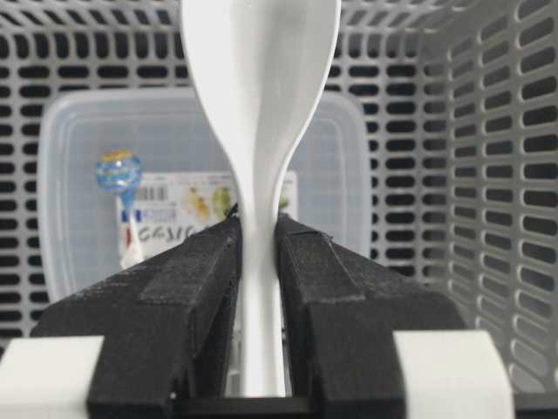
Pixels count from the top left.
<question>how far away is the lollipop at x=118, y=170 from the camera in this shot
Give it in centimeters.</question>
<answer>32.2 centimeters</answer>
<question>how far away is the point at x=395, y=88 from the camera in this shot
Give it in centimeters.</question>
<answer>43.4 centimeters</answer>
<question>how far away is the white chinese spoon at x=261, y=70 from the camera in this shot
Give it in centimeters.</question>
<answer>17.1 centimeters</answer>
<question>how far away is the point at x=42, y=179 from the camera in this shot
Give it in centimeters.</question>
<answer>34.2 centimeters</answer>
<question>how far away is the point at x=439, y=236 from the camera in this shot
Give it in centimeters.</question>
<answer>43.5 centimeters</answer>
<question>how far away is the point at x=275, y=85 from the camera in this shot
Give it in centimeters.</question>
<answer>17.0 centimeters</answer>
